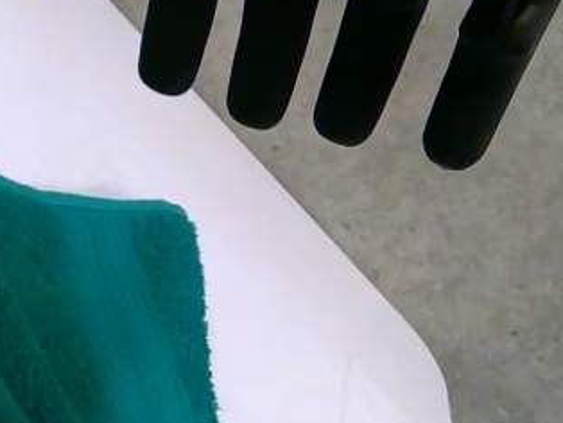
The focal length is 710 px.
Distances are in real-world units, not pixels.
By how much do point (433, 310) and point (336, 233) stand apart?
11.4 centimetres

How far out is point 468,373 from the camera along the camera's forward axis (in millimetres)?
679

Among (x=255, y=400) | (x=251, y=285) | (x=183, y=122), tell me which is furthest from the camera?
(x=183, y=122)

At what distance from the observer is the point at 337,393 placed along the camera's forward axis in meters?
0.43

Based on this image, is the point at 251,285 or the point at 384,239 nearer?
the point at 251,285

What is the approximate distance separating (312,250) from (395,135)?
0.405 ft

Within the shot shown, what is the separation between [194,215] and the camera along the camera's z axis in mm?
441

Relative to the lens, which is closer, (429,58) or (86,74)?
(86,74)

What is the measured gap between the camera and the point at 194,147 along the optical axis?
0.53 meters

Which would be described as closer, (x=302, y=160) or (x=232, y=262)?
(x=232, y=262)

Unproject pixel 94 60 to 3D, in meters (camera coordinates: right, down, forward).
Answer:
(-0.133, -0.108, 0.496)

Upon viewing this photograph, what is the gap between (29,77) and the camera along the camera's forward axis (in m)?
0.40

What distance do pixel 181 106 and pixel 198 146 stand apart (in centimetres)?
5.7

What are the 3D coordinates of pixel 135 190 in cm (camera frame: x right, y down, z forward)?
(-8.4, -1.2, 40.0)

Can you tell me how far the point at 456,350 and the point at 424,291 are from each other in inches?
2.61

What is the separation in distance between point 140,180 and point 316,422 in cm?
17.2

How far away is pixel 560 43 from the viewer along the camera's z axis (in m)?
0.58

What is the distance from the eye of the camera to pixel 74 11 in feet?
1.74

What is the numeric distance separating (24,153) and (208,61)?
0.30 m

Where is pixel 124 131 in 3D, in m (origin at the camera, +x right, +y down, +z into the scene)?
(-0.101, -0.051, 0.451)

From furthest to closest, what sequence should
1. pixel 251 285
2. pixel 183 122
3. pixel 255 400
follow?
1. pixel 183 122
2. pixel 251 285
3. pixel 255 400

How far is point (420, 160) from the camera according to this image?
623 millimetres

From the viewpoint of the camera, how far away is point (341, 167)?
2.077ft
